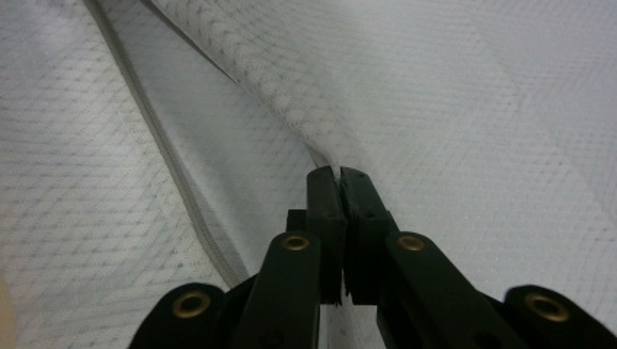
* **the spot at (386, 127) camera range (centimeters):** 19
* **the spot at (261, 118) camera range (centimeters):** 17
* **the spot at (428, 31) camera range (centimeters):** 21
